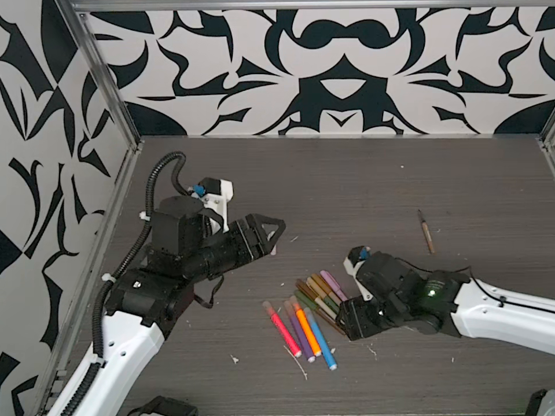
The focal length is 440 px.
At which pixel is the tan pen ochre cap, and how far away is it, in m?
(426, 230), 1.030 m
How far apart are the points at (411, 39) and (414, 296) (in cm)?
66.4
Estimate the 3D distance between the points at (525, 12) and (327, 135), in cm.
57.7
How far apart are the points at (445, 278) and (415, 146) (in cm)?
69.5
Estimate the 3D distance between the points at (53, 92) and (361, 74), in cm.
69.8
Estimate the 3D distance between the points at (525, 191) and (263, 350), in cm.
75.5
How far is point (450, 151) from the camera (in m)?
1.230
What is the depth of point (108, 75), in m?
1.101
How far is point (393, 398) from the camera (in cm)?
80.4
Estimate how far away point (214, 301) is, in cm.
64.8
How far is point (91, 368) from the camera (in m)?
0.450
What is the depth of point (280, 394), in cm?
81.4
